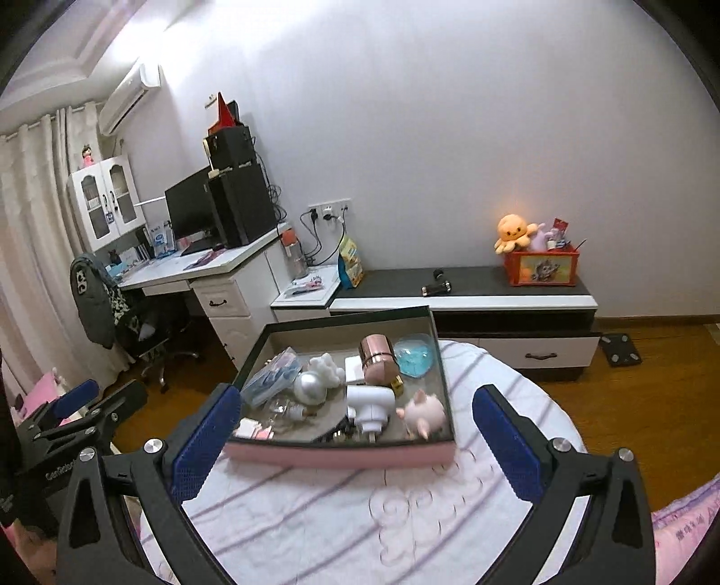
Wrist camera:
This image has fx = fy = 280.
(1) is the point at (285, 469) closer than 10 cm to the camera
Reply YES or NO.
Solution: NO
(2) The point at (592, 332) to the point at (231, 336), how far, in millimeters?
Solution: 1675 mm
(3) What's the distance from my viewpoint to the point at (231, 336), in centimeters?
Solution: 128.4 cm
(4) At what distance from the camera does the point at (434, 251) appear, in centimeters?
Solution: 131.6 cm
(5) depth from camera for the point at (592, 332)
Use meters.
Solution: 0.847 m
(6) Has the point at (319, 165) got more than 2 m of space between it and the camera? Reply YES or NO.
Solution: NO
